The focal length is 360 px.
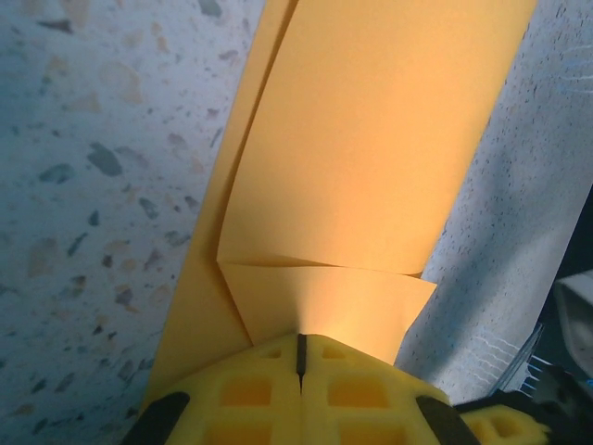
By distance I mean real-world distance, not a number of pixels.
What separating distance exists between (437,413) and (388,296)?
66mm

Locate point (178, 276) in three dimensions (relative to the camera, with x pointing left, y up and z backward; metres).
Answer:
(0.020, -0.009, -0.062)

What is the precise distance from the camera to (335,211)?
3.40 inches

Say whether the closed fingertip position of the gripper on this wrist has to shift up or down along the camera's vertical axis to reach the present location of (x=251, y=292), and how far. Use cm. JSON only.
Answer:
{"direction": "up", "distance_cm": 1.9}

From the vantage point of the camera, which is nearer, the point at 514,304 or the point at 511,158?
the point at 511,158

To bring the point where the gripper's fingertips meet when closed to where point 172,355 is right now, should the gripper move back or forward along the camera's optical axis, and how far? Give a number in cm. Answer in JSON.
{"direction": "back", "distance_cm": 2.6}

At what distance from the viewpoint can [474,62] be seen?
0.364ft

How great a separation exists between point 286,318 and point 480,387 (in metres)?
0.338

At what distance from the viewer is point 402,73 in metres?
0.087

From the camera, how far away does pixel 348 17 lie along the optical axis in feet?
0.228

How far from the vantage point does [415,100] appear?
94mm

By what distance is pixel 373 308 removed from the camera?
11.8 centimetres

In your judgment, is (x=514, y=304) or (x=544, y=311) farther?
(x=544, y=311)

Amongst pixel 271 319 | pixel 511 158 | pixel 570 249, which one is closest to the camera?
pixel 271 319

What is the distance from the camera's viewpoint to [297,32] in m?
0.063

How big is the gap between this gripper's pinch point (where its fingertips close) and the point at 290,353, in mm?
16

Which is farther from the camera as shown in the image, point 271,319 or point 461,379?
point 461,379

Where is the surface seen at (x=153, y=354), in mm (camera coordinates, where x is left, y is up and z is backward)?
(26, -24, -64)

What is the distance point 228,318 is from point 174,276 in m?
0.018

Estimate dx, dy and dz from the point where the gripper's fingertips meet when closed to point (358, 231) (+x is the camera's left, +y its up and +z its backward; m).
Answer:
(-0.015, 0.032, -0.003)

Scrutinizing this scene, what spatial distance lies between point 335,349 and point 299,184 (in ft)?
0.123

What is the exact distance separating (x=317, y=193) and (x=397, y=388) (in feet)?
0.137

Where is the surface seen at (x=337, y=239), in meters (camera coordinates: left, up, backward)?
(-0.010, -0.004, -0.091)

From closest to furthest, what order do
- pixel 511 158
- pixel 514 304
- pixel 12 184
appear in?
pixel 12 184 → pixel 511 158 → pixel 514 304

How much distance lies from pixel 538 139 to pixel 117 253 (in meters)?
0.227

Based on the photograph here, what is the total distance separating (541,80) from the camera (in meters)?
0.170

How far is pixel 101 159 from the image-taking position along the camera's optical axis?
0.048 meters
